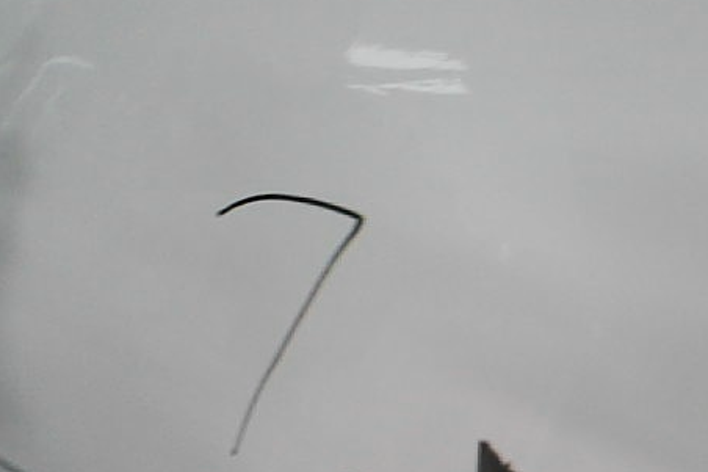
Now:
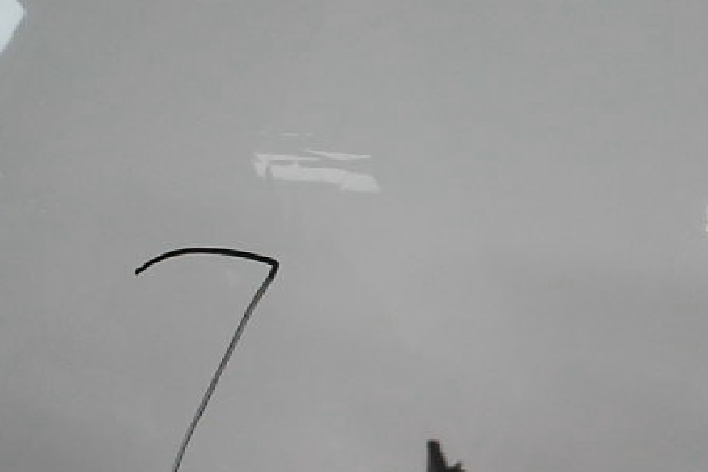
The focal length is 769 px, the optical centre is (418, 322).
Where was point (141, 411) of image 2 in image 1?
[216, 355]
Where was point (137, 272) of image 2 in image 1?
[219, 213]
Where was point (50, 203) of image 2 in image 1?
[134, 132]
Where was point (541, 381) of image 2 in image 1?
[637, 377]
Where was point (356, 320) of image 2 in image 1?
[440, 288]
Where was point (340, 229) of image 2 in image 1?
[431, 189]
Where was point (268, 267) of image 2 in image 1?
[352, 221]
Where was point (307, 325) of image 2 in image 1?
[389, 287]
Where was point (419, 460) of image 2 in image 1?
[495, 441]
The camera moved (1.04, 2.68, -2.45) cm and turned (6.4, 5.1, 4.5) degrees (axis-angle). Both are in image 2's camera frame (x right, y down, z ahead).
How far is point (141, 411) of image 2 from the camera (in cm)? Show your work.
In image 1: (216, 355)
Lens distortion: small
With the camera's turn undone = (216, 355) rotated by (-6.4, -5.1, -4.5) degrees = (145, 463)
Shift in y = 463 − 411 = 52 px
Pixels from centre = 463 − 322 = 141 px
Depth = (focal length × move down − pixels from centre × move ahead) ÷ shift = (769 × 2.68 − 141 × (-2.45)) ÷ 52 = (2060.92 − (-345.45)) ÷ 52 = 2406.37 ÷ 52 = 46.3 cm
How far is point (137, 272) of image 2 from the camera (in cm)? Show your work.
In image 1: (219, 213)
Lens distortion: small
With the camera's turn undone = (219, 213) rotated by (-6.4, -5.1, -4.5) degrees = (141, 317)
Shift in y = 317 − 272 = 45 px
Pixels from centre = 317 − 322 = -5 px
Depth = (focal length × move down − pixels from centre × move ahead) ÷ shift = (769 × 2.68 − (-5) × (-2.45)) ÷ 45 = (2060.92 − 12.25) ÷ 45 = 2048.67 ÷ 45 = 45.5 cm
